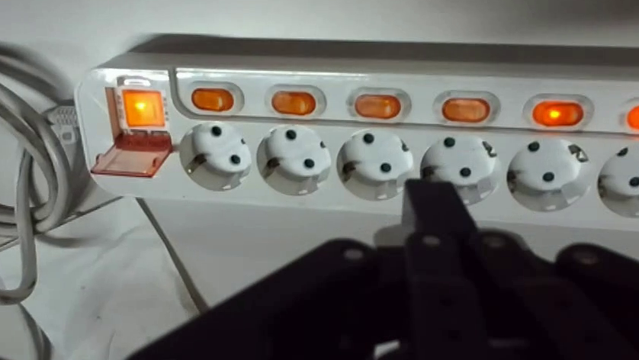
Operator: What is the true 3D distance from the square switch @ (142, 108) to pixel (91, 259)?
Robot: about 0.139 m
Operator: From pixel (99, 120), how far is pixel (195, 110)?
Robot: about 0.053 m
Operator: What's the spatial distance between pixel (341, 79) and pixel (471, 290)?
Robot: about 0.183 m
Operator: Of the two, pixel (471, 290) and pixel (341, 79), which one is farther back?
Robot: pixel (341, 79)
